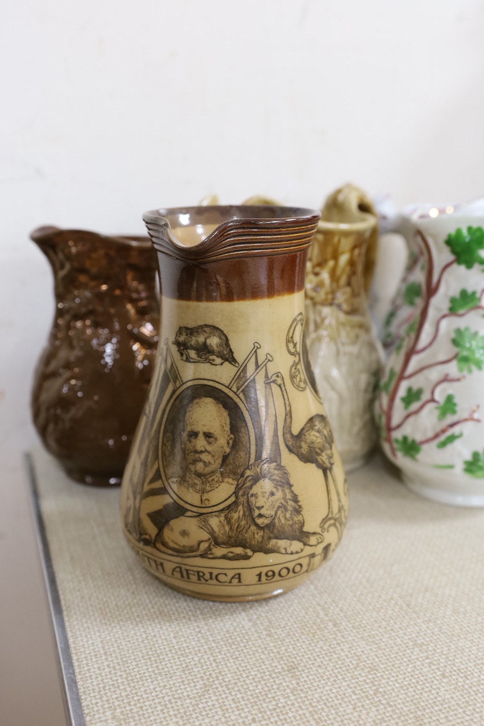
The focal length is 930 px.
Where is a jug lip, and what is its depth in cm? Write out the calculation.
Pixel: (233, 230)
Opposite edges: (149, 231), (316, 227)
Size in pixels = √((316 - 149)² + (231 - 227)²) = 167 px
Physical size ≈ 8.7 cm
Depth = focal length · physical size / size in pixels = 930 · 8.7 / 167 = 48.4 cm
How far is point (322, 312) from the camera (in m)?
0.65
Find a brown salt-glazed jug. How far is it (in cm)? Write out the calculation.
Pixel: (231, 412)
Opposite edges: (231, 208), (231, 600)
Size in pixels = 600 - 208 = 392 px
Physical size ≈ 21.3 cm
Depth = focal length · physical size / size in pixels = 930 · 21.3 / 392 = 50.5 cm
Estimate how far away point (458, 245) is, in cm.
59.9
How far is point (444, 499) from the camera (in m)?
0.65
